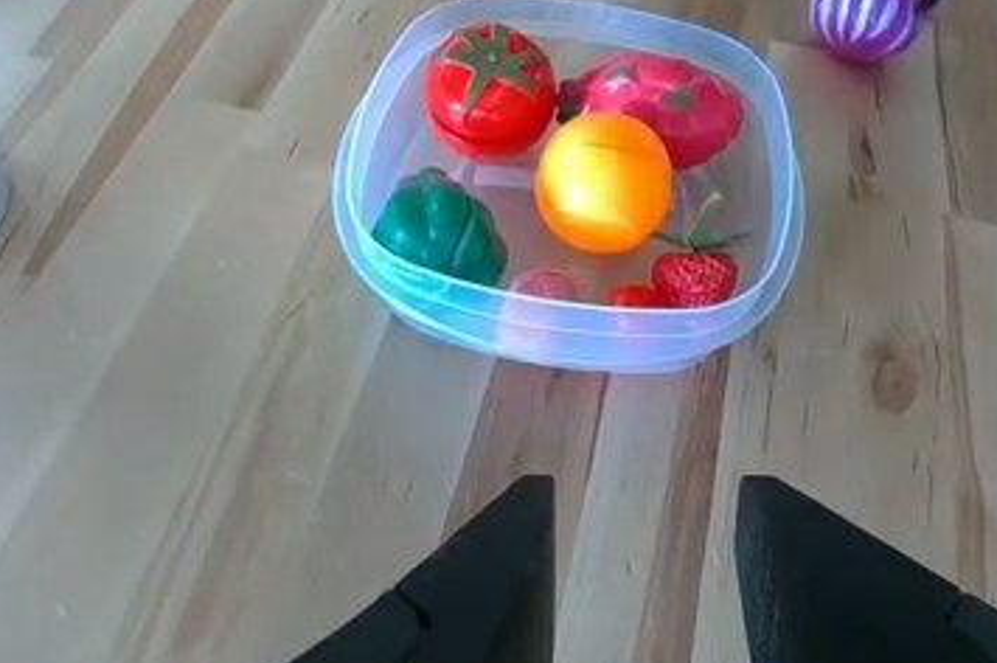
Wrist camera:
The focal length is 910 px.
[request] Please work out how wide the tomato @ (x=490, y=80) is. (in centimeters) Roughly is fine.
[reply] 5
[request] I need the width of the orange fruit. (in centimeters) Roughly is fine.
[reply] 5
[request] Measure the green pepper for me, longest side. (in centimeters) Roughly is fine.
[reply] 5
